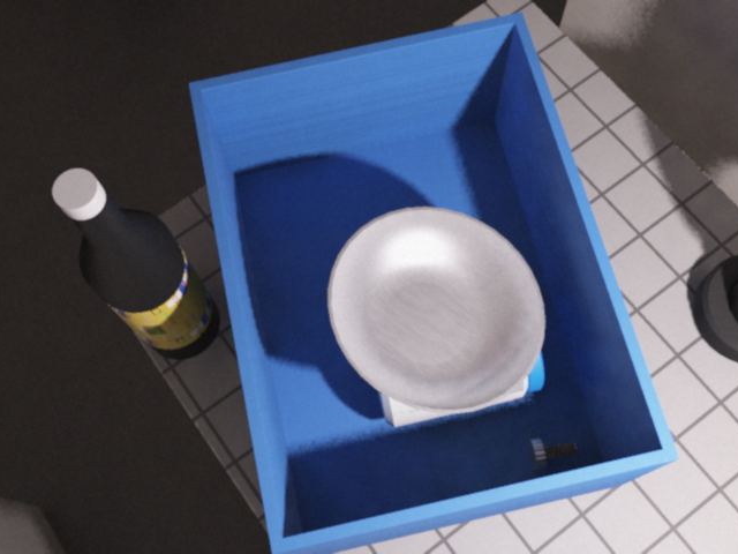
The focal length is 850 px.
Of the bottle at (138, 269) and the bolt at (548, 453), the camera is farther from the bolt.
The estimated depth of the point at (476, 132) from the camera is 90.1 cm.
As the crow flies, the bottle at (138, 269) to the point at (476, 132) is 41.7 cm.
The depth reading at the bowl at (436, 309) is 73.9 cm.
